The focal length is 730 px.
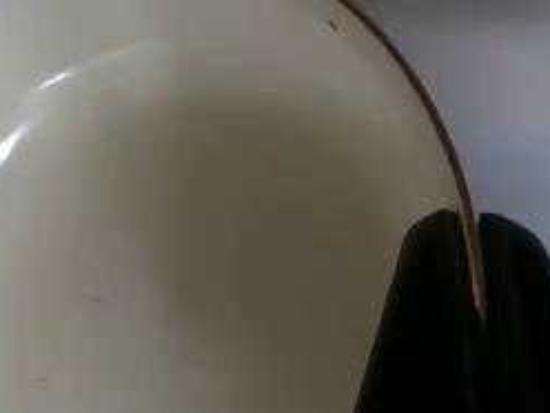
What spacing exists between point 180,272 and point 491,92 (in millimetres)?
334

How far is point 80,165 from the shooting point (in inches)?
7.08

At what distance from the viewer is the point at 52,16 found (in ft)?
0.574

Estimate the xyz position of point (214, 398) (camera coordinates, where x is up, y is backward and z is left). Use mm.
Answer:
(-43, -165, 13)

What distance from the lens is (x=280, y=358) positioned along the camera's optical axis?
160 millimetres

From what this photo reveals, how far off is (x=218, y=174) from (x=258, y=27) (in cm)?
3.3

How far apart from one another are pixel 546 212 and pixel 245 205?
44.6cm

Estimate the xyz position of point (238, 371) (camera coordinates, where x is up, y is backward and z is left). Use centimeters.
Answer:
(-3.7, -16.4, 0.8)

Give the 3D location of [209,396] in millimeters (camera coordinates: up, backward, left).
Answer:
(-42, -165, 14)

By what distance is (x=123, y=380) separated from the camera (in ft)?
0.565

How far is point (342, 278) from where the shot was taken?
0.509 feet

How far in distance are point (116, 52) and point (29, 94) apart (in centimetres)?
2.3

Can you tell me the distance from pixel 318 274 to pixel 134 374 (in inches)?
1.93

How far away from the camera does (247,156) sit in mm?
166

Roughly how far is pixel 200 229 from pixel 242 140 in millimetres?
22

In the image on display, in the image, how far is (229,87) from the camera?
0.546ft

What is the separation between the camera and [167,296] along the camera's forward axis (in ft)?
0.567

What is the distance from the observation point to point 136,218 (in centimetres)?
17.6
